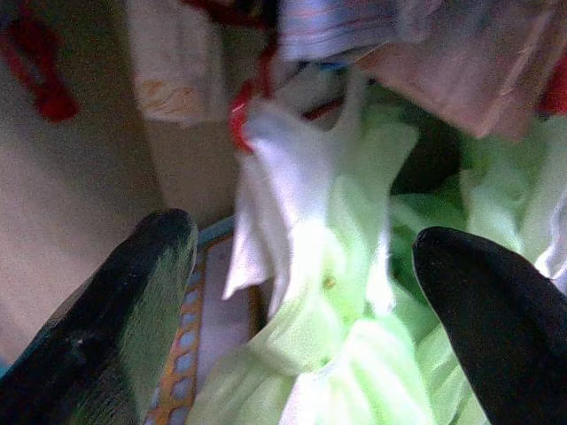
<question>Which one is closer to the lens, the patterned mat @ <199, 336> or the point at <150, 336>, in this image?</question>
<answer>the point at <150, 336></answer>
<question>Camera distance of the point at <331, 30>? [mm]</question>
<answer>133mm</answer>
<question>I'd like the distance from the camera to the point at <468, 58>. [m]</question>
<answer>0.153m</answer>
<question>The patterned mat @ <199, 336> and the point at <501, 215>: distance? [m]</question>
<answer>0.476m</answer>
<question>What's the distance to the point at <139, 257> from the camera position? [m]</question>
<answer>0.071m</answer>
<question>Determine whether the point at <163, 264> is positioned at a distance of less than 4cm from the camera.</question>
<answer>no</answer>
